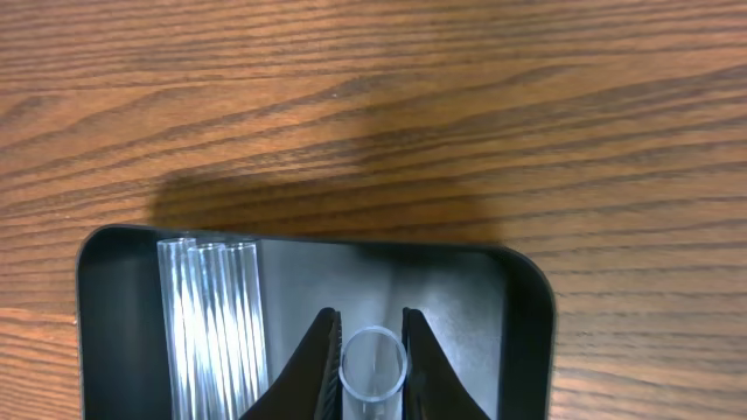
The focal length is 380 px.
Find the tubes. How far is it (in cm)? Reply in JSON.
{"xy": [216, 315], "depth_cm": 18.5}
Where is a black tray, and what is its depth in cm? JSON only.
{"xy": [528, 338], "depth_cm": 14.7}
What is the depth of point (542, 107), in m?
0.157
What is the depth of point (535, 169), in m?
0.159
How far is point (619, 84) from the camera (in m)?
0.151
